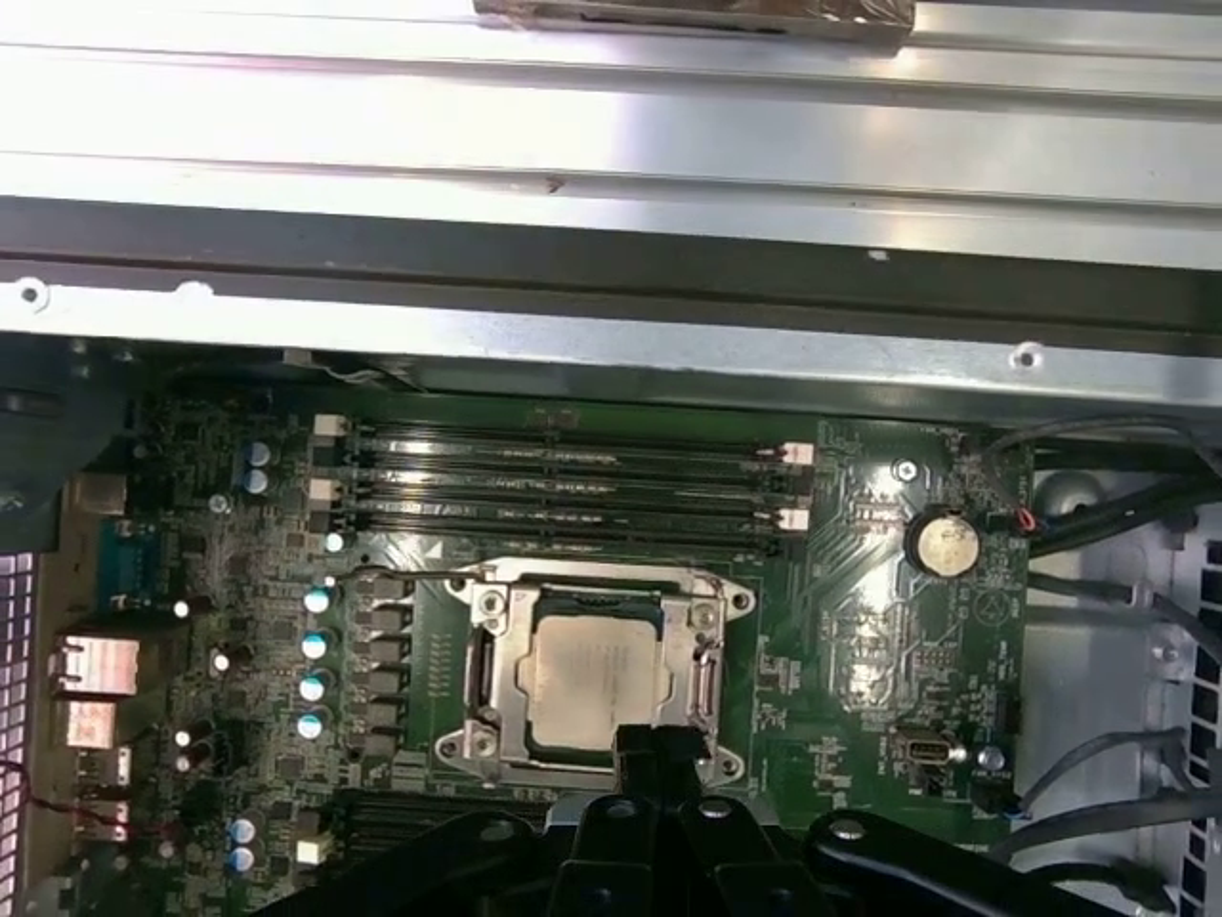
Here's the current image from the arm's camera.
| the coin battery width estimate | 24 mm |
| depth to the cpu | 248 mm |
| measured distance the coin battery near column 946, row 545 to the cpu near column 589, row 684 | 126 mm |
